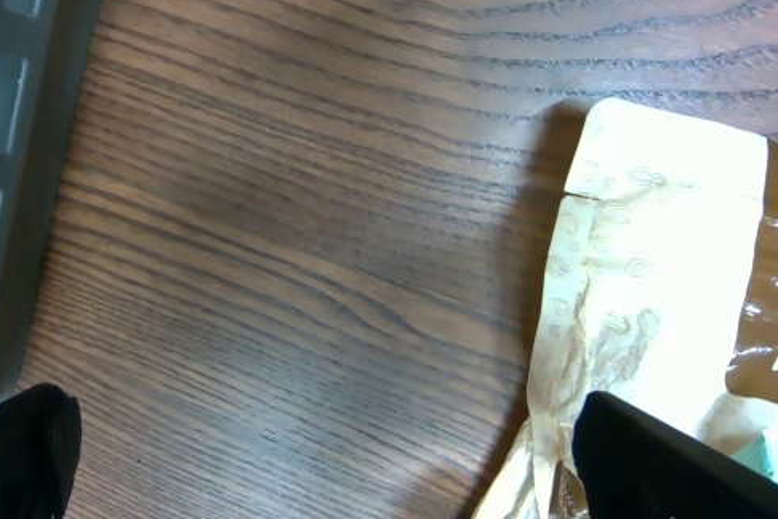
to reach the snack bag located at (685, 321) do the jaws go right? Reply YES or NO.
YES
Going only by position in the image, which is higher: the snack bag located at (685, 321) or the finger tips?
the snack bag located at (685, 321)
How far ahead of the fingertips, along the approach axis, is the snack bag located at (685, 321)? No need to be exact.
3cm
